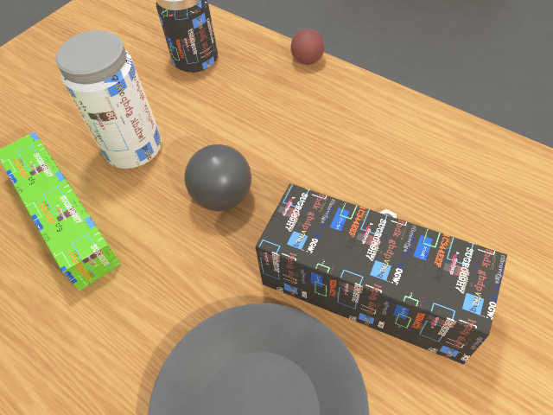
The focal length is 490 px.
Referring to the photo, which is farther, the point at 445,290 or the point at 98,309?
the point at 98,309

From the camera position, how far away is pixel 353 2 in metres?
2.038

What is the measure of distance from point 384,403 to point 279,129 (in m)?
0.314

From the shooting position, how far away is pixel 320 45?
1.956 ft

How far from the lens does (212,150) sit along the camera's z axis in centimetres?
46.5

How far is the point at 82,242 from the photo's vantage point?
1.466ft

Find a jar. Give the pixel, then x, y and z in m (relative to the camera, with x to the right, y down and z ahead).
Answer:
(110, 97), at (-0.156, -0.103, 0.456)

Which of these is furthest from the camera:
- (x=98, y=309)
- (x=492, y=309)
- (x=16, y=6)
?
(x=16, y=6)

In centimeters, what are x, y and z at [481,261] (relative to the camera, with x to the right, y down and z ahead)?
(15.8, 4.2, 37.6)

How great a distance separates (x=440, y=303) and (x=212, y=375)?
0.636 ft

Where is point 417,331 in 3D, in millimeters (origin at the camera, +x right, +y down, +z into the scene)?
(113, 99, 391)

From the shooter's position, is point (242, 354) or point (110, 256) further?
point (110, 256)

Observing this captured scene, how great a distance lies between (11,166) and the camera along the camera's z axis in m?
0.505

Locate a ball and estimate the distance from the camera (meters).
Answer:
(308,47), 0.591 meters

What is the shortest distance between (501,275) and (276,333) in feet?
0.610

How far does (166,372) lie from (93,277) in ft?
0.420

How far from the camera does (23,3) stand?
7.168 feet

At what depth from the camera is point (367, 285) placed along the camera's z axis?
37.0 centimetres

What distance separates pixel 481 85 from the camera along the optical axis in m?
1.718

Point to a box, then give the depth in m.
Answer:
[382,271], 0.376 m
